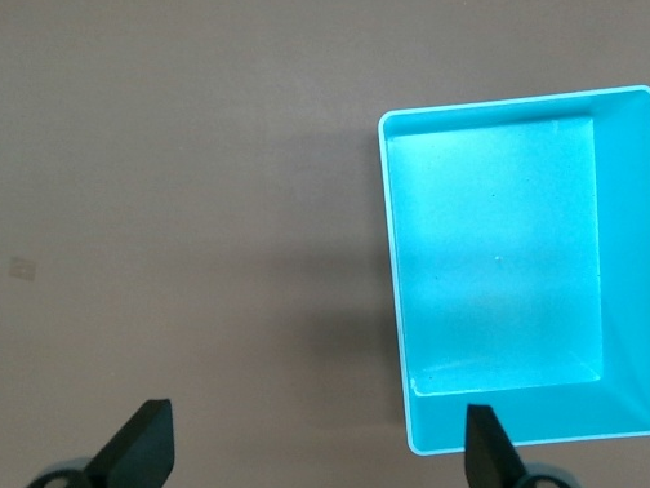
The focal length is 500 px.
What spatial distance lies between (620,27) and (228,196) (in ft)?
1.483

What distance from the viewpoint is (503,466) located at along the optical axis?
0.113 m

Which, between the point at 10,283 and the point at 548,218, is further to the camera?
the point at 10,283

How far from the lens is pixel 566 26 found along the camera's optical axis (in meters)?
0.498

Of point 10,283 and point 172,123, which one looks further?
point 10,283

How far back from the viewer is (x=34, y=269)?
58.2cm

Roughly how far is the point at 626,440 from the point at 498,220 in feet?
0.986

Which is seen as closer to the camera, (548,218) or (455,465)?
(548,218)

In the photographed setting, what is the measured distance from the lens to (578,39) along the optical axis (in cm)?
49.9

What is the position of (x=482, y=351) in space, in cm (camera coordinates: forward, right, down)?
(55.5, 17.9, 12.2)

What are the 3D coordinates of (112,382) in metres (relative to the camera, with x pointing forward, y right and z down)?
(0.594, -0.245, 0.160)

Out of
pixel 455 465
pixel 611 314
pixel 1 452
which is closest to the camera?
pixel 611 314

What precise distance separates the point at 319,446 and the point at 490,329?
9.43 inches

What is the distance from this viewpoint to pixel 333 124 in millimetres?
533

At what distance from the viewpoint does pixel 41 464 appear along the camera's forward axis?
2.022ft

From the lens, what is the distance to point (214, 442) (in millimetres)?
595

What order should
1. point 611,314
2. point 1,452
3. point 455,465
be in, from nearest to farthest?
point 611,314, point 455,465, point 1,452

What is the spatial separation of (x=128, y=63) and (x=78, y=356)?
0.335 meters

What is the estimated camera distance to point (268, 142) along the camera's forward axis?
1.775ft

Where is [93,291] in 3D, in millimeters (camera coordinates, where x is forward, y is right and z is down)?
(581, -261, 53)

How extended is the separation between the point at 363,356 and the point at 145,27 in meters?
0.428

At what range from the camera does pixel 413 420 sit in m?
0.507

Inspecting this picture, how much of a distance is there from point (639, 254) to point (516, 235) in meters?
0.120
